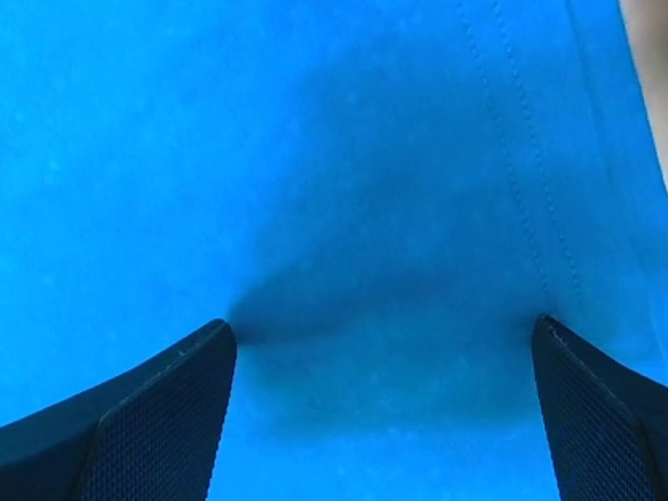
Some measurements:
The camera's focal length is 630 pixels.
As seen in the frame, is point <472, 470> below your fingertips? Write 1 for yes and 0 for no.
1

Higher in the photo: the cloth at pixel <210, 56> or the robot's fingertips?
the cloth at pixel <210, 56>

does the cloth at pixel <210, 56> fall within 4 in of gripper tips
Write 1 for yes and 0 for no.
1

